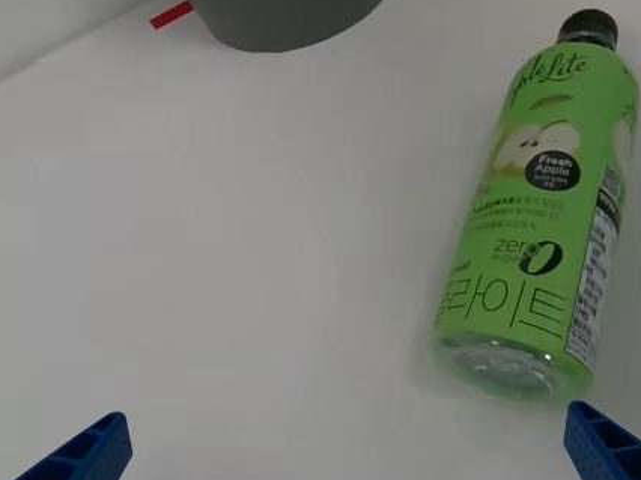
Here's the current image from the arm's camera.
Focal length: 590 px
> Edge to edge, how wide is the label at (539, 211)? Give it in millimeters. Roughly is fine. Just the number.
58
